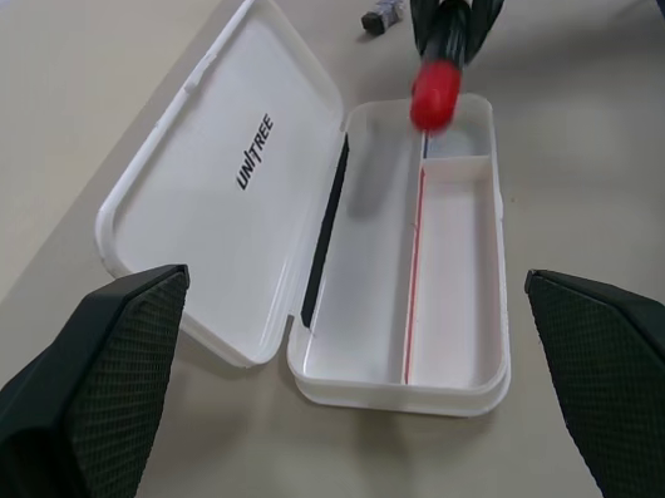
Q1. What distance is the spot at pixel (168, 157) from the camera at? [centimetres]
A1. Looks like 17.9 cm.

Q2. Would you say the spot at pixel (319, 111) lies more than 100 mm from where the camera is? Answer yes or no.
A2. yes

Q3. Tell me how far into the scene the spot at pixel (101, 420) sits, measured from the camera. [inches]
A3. 2.5 in or so.

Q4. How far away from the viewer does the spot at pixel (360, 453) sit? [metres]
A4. Looks like 0.190 m.

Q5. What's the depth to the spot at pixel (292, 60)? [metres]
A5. Roughly 0.268 m.

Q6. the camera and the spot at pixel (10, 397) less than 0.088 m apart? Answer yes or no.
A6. yes

